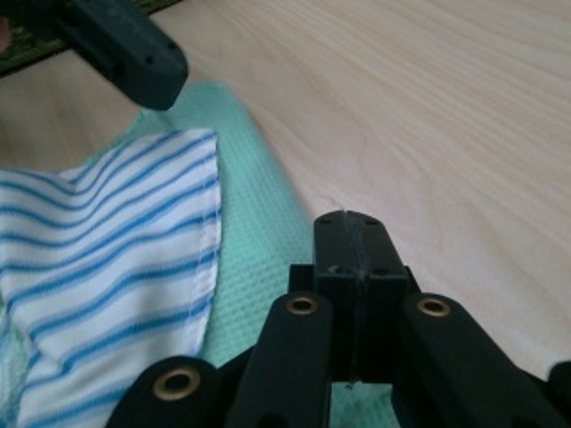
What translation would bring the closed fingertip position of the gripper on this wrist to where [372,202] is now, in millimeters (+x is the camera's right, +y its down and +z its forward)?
(22, -13, 50)

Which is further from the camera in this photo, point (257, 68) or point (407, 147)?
point (257, 68)

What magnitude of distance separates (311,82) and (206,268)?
0.436 ft

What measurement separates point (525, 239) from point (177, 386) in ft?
0.442

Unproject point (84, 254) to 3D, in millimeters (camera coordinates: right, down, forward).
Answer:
(-72, 14, 142)

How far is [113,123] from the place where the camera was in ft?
0.731

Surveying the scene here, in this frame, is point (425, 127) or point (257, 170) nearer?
point (257, 170)

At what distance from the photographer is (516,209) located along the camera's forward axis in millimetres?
148

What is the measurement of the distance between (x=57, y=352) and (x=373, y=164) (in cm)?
13.7

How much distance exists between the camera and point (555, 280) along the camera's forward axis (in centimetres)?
12.9

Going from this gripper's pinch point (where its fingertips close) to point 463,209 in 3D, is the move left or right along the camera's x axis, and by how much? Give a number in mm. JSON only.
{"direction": "right", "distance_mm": 57}

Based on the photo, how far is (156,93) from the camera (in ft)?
0.465

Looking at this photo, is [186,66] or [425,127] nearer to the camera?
[186,66]

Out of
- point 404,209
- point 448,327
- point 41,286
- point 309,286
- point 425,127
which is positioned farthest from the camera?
point 425,127

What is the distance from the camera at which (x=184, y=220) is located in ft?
0.451

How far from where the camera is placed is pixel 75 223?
0.507 ft

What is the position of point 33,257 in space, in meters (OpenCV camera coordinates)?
(-0.089, 0.015, 0.140)

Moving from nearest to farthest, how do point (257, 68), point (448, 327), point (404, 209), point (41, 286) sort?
point (448, 327)
point (41, 286)
point (404, 209)
point (257, 68)

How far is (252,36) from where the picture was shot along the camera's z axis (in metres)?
0.254

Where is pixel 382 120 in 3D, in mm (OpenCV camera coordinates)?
(48, -46, 189)

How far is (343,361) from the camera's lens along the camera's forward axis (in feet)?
0.244

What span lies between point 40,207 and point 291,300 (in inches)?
5.02

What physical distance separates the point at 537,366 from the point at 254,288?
9.1 cm

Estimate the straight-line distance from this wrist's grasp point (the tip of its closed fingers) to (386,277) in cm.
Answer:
4.2

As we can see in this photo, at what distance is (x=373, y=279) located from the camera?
0.229 feet

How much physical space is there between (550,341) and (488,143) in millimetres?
89

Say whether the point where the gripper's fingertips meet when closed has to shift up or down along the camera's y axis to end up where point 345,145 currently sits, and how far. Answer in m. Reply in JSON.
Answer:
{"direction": "up", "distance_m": 0.041}
